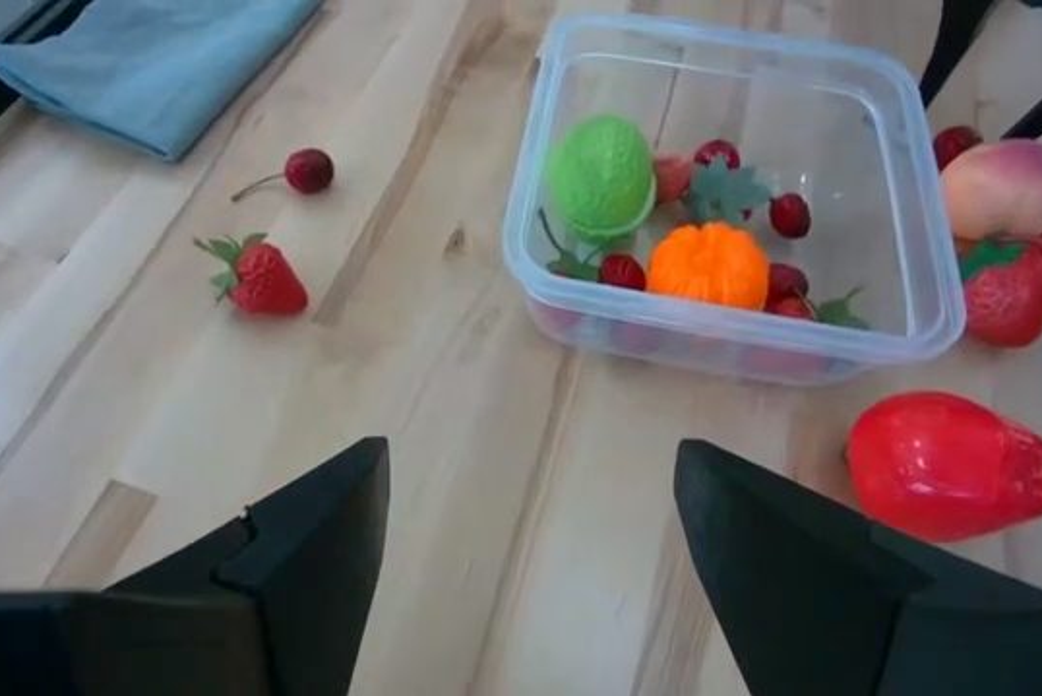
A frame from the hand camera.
If the arm must approach the green ball from the side without crossing over the strawberry at pixel column 256, row 278 in the image, should it come from the right or left?
Answer:
right
Which side of the photo, top or bottom, should a crop start from so that the strawberry at pixel column 256, row 278 disappears before the cherry at pixel column 305, row 173?
Answer:
bottom
If a person looks straight into the lens, is the cherry at pixel column 305, row 173 on their right side relative to the green ball?
Answer:
yes
